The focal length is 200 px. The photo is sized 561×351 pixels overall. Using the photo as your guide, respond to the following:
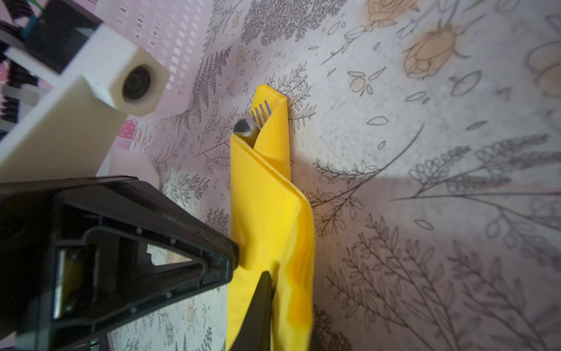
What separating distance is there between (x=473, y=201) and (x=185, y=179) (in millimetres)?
247

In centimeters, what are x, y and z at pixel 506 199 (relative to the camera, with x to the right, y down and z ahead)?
(7.0, 0.8, 6.0)

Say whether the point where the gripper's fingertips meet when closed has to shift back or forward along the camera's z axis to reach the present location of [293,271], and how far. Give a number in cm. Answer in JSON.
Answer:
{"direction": "back", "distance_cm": 2.0}

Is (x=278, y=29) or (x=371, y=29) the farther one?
(x=278, y=29)

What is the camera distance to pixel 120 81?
95 millimetres

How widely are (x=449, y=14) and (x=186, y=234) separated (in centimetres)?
14.6

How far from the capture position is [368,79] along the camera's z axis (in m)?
0.10

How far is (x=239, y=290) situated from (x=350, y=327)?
67mm

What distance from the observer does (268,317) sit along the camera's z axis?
0.07 meters

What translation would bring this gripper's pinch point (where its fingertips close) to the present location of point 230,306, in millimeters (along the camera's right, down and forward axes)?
(-30, 33, 35)

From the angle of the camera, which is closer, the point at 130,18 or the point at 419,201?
the point at 419,201

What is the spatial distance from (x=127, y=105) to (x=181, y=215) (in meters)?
0.06

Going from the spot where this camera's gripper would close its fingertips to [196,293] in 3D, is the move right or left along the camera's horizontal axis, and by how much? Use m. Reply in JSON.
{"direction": "left", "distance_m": 0.040}

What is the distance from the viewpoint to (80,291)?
0.295 ft

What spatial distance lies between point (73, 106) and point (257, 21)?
162mm

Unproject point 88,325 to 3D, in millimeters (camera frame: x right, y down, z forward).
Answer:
(-83, 64, 86)

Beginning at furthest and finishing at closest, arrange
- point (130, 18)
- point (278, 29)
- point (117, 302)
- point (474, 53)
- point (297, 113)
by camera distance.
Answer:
point (130, 18) > point (278, 29) > point (297, 113) > point (117, 302) > point (474, 53)

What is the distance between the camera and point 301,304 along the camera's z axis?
0.07m

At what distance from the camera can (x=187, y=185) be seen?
23.2cm

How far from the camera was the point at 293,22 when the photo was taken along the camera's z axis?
0.490ft

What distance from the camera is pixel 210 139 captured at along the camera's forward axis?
0.693ft

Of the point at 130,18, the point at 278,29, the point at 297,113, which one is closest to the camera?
the point at 297,113

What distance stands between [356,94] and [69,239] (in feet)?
0.47

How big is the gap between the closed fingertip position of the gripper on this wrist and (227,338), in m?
0.07

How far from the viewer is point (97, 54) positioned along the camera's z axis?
0.09 m

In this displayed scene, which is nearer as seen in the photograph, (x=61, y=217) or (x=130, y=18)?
(x=61, y=217)

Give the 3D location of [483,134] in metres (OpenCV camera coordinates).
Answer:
(0.069, -0.012, 0.066)
